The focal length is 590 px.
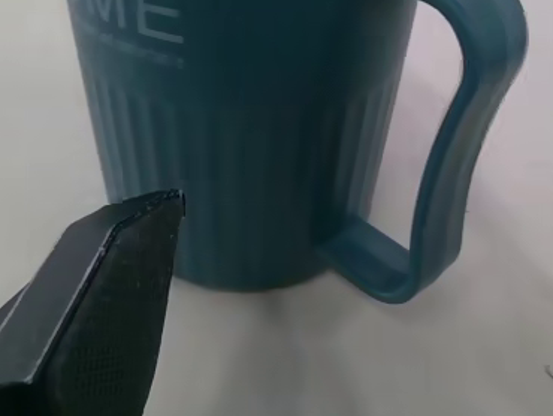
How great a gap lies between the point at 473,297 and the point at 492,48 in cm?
7.5

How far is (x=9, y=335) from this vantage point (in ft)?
0.20

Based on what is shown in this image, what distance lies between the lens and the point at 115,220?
0.08 m

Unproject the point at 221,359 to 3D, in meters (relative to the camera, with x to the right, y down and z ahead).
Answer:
(-0.012, 0.035, 0.137)

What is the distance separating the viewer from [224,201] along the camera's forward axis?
0.436 feet

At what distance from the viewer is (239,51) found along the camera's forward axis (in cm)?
10.9

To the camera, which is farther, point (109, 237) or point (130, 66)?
point (130, 66)

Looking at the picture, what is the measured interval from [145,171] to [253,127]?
30 mm

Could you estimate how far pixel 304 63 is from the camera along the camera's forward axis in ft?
0.37

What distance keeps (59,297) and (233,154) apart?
0.06 m

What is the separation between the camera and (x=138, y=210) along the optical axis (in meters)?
0.09

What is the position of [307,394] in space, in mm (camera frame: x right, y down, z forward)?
(7, 41, 132)

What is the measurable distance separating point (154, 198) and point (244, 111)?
0.03 meters

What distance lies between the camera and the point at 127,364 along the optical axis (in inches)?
2.99

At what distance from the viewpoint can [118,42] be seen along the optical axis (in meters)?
0.12

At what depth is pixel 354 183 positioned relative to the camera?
14.2 centimetres

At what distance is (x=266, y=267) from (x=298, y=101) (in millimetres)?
47

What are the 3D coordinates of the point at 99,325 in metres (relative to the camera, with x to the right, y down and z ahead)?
(-0.020, 0.013, 0.068)

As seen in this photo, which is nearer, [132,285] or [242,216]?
[132,285]
